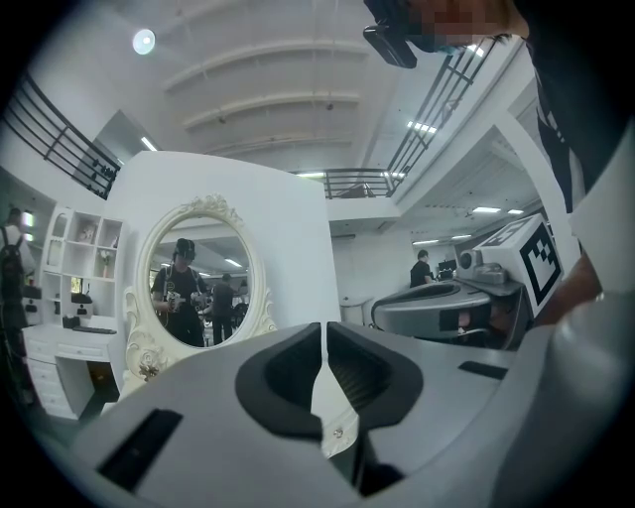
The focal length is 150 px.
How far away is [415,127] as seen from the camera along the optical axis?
6.939ft

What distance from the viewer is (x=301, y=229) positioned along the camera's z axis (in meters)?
1.025

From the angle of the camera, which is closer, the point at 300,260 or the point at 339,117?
the point at 300,260

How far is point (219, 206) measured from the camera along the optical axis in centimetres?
59.8

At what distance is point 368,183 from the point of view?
3.332 meters

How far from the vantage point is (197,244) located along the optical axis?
598 millimetres

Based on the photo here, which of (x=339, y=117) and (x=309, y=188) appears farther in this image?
(x=339, y=117)

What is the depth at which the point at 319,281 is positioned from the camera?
96.0 cm

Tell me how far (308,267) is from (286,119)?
4990 mm

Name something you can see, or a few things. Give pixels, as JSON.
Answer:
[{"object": "oval mirror", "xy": [193, 289]}]

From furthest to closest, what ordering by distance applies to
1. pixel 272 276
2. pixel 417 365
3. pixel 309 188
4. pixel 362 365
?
1. pixel 309 188
2. pixel 272 276
3. pixel 362 365
4. pixel 417 365

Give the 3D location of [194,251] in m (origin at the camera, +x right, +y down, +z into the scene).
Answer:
(-0.583, 0.000, 0.586)

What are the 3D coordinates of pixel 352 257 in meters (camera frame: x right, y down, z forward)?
(0.879, 0.159, 3.883)

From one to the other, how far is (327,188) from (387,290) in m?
2.997

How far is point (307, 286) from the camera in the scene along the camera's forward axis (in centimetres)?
90.6

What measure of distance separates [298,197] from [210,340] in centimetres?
103.8

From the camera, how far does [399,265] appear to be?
3.913 m

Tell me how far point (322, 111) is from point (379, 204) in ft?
10.615
